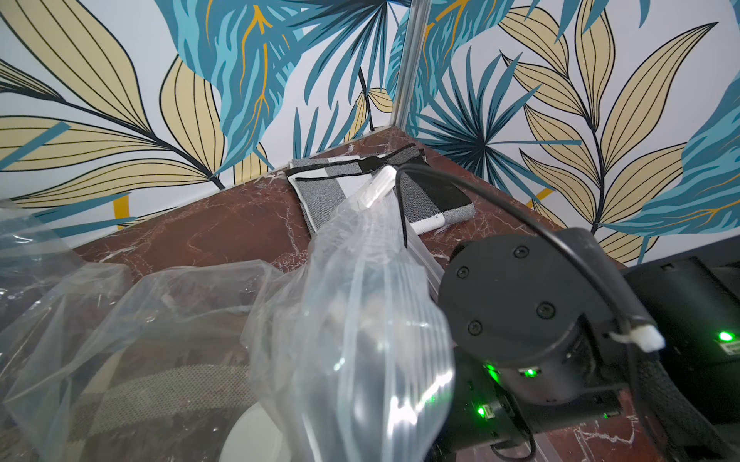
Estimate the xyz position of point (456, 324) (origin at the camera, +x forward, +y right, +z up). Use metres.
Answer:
(0.115, 0.038, -0.039)

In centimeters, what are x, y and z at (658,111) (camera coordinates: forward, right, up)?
(43.4, 48.7, 18.7)

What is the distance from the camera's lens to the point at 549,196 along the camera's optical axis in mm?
617

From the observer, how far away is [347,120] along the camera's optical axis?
0.674 meters

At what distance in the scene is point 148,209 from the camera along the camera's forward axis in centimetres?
43.9

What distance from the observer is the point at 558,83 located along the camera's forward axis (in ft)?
1.676

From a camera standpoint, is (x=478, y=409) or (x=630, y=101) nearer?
(x=478, y=409)

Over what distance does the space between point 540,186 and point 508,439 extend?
60.9cm

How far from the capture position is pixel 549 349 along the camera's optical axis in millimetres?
93

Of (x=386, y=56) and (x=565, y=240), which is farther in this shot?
(x=386, y=56)

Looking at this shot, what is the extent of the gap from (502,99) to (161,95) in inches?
25.72

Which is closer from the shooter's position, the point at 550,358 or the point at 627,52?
the point at 550,358

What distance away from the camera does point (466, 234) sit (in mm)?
510

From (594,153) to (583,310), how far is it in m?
0.594

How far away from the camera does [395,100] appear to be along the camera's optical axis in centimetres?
76.6

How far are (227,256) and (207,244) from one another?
43 mm

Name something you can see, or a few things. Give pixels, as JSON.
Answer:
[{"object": "vacuum bag", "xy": [361, 300]}]

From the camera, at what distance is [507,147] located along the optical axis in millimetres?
635
